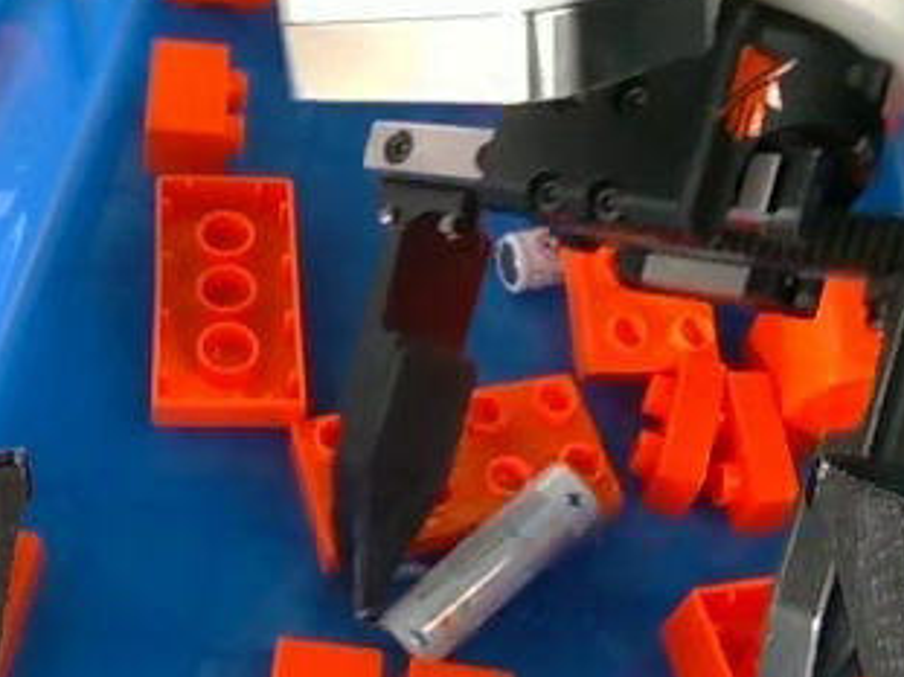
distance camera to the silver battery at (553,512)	0.207 metres
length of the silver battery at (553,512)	0.044 metres
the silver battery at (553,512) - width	0.012 metres
